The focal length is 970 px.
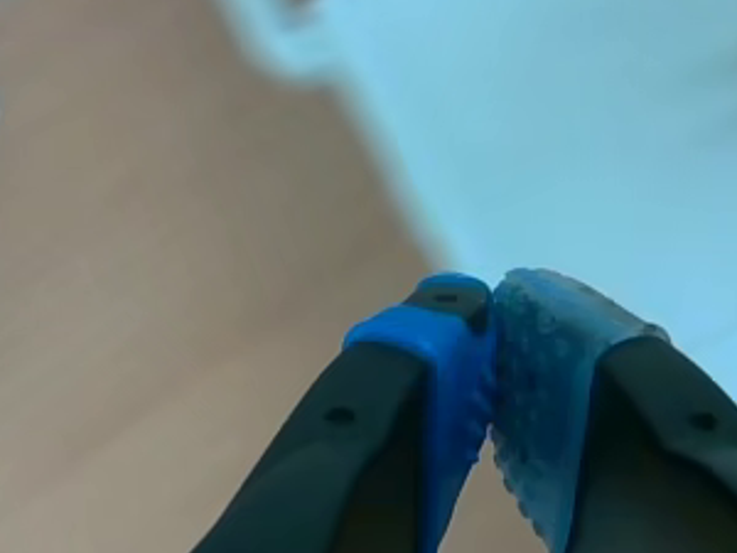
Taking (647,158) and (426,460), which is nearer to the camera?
(426,460)

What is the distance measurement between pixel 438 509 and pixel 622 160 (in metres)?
0.20

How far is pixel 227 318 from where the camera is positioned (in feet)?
2.04

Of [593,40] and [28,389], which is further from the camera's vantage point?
[28,389]

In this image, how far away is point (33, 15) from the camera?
0.79 m

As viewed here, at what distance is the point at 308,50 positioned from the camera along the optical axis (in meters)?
0.37

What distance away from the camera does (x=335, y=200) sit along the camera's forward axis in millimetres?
610

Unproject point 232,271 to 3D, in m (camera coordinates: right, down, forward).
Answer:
(-0.088, -0.003, 0.631)

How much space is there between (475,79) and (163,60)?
17.12 inches

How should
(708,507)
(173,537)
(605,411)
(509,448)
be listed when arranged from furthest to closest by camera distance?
(173,537) → (509,448) → (605,411) → (708,507)

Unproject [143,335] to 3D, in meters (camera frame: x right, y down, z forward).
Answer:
(-0.149, 0.039, 0.649)

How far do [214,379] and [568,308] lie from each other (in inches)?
20.27

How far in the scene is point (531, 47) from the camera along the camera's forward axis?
1.060ft

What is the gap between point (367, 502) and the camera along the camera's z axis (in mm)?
88

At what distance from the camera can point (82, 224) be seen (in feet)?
2.30

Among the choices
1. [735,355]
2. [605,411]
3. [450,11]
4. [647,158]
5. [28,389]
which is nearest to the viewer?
[605,411]

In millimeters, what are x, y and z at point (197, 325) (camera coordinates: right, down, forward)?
(-110, 32, 631)

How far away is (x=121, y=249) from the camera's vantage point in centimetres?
67.9

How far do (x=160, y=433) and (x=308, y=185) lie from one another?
0.18 m

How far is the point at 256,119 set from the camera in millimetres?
656

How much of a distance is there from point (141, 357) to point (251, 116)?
17.7 cm

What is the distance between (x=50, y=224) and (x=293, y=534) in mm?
681

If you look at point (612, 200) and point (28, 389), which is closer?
point (612, 200)
